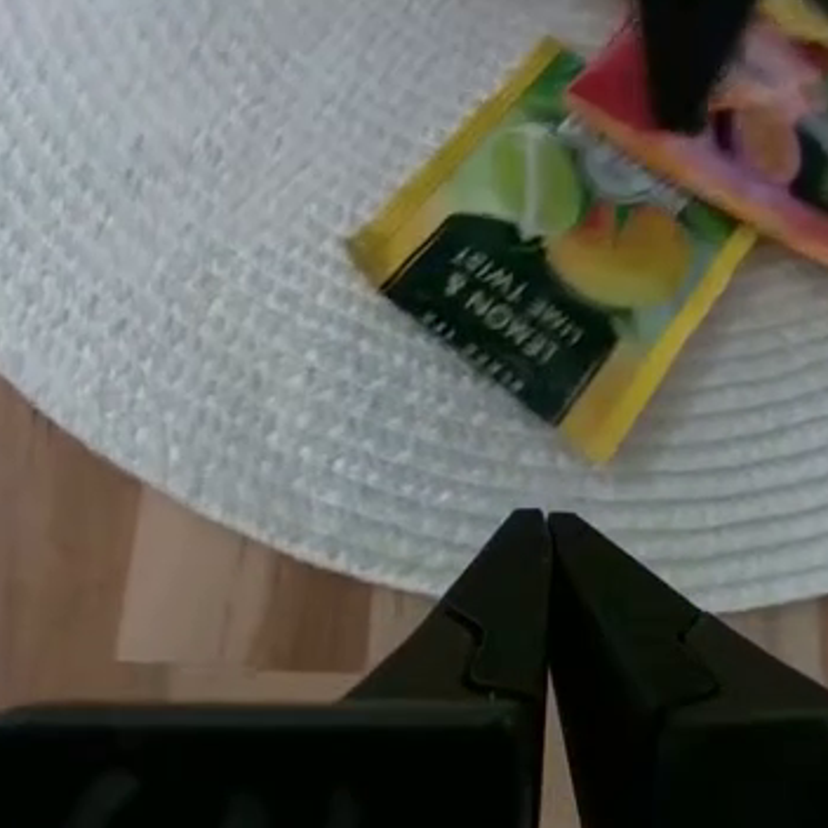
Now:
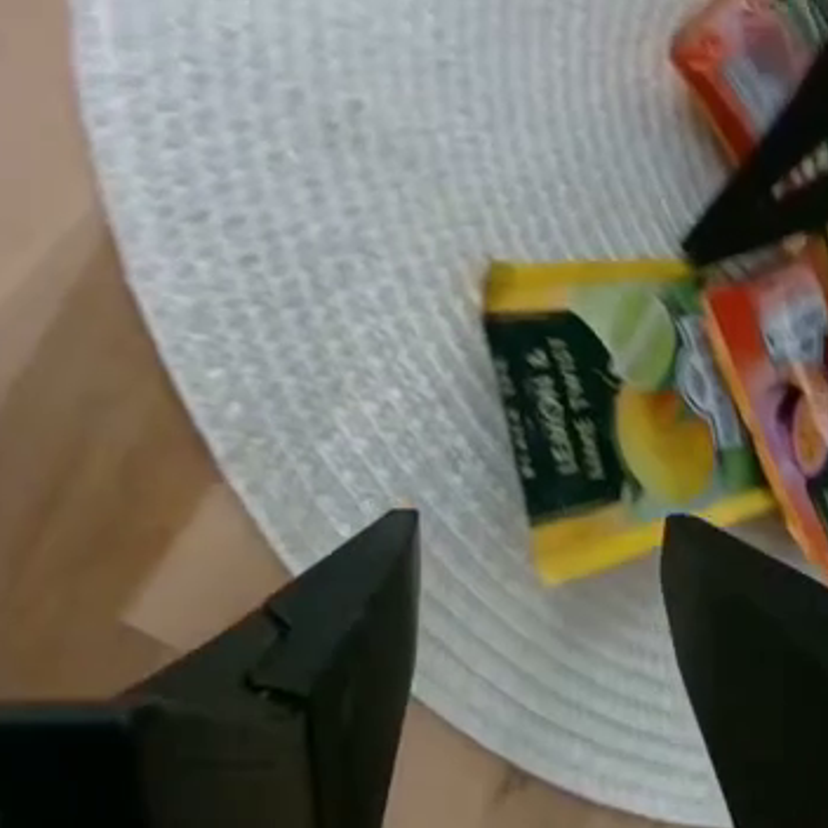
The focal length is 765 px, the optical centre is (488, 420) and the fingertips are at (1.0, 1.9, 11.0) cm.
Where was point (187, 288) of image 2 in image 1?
[81, 379]
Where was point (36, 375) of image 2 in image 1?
out of view
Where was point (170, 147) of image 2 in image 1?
[7, 278]
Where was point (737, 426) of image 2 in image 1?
[677, 189]
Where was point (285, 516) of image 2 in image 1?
[270, 514]
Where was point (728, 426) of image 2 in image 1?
[667, 184]
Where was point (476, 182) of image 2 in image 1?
[284, 132]
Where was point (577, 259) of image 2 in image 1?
[425, 151]
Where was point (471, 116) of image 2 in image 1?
[247, 79]
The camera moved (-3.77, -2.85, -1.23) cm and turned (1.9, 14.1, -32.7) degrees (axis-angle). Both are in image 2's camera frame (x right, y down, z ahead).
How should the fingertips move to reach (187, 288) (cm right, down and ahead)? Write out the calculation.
Match in image 1: (81, 379)
Lens distortion: small
Without the rotation = (81, 379) rotated by (-1.9, -14.1, 32.7) degrees = (-86, 91)
Disparity in x = -86 − 187 = -273 px
Pixels from centre = -86 − 488 = -574 px
Depth = (focal length × move right − pixels from centre × move ahead) ÷ disparity = (765 × (-3.77) − (-574) × (-1.23)) ÷ (-273) = (-2884.05 − 706.02) ÷ (-273) = -3590.07 ÷ (-273) = 13.2 cm
Right of the camera = (x − centre x) × depth ÷ focal length = (187 − 488) × 13.2 ÷ 765 = -5.2 cm
Down from the camera = (y − centre y) × depth ÷ focal length = (288 − 420) × 13.2 ÷ 765 = -2.3 cm
From the fingertips = (right, down, depth) − fingertips = (-5.2, -2.3, 13.2) − (1.0, 1.9, 11.0) = (-6.2, -4.2, 2.2) cm
Between the fingers? no
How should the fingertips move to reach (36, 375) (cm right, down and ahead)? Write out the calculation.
Match in image 1: out of view, so can't triangulate
Depth by eye ≈ 12.1 cm
Right of the camera = (x − centre x) × depth ÷ focal length = (36 − 488) × 12.1 ÷ 765 = -7.1 cm
Down from the camera = (y − centre y) × depth ÷ focal length = (375 − 420) × 12.1 ÷ 765 = -0.7 cm
From the fingertips = (right, down, depth) − fingertips = (-7.1, -0.7, 12.1) − (1.0, 1.9, 11.0) = (-8.1, -2.6, 1.1) cm
Between the fingers? no
